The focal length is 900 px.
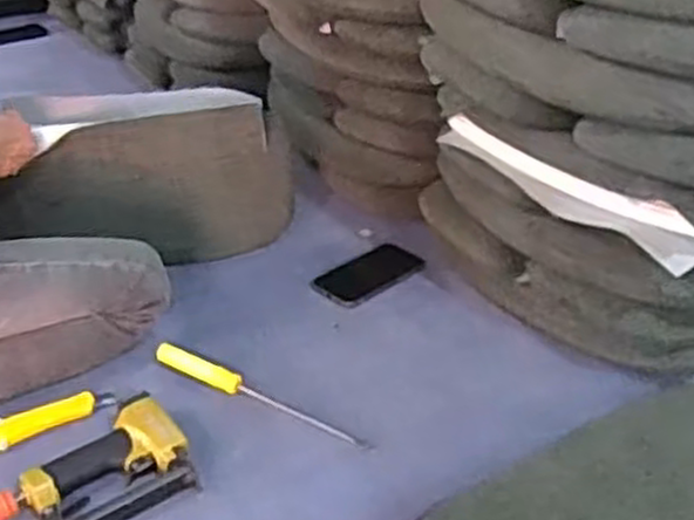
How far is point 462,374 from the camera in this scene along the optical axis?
113.3 centimetres

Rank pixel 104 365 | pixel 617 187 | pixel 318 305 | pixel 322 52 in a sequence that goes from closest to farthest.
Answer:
pixel 617 187
pixel 104 365
pixel 318 305
pixel 322 52

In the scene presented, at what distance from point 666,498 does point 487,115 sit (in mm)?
478

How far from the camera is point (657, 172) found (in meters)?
0.96

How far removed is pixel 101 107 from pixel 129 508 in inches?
23.77

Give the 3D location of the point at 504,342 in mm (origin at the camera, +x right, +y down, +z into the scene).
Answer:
(203, 108, 1191)

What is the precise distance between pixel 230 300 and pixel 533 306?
404 millimetres

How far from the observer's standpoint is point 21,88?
2.02 meters

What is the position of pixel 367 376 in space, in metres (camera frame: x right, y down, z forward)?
(0.024, 0.144, 1.110)

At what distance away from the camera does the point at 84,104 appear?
4.137ft

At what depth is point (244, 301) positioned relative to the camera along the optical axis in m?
1.23

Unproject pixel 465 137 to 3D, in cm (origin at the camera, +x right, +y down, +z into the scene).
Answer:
(15.0, -15.6, 115.8)

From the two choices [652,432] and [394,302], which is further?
[394,302]

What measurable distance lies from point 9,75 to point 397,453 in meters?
1.53

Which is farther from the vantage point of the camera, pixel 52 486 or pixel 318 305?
pixel 318 305

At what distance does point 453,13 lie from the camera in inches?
42.82

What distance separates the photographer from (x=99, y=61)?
2.00 meters

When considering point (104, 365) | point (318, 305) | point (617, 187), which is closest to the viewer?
point (617, 187)

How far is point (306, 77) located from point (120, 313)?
23.53 inches

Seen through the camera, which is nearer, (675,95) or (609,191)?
(675,95)

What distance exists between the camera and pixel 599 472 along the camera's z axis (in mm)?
944

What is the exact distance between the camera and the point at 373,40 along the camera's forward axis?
131.9cm

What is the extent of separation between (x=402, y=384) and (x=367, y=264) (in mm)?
288
